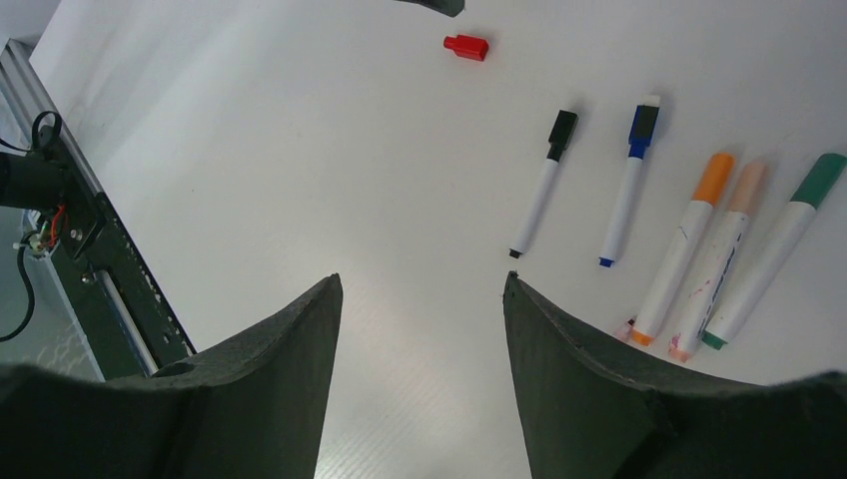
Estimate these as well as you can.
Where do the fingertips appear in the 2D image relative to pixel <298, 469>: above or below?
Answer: The fingertips appear above pixel <298, 469> in the 2D image.
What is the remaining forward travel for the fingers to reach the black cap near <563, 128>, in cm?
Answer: The black cap near <563, 128>: 15.7 centimetres.
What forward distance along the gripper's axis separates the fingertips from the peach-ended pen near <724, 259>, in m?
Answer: 0.061 metres ahead.
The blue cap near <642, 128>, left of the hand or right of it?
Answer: Right, no doubt.
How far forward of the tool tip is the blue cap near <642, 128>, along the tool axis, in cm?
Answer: Roughly 13.9 centimetres.
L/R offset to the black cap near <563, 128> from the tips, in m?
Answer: Close to 0.093 metres right.
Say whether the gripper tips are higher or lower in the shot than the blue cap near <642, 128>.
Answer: The gripper tips are lower in the shot.
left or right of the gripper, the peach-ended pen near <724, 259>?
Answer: For the peach-ended pen near <724, 259>, it's right.
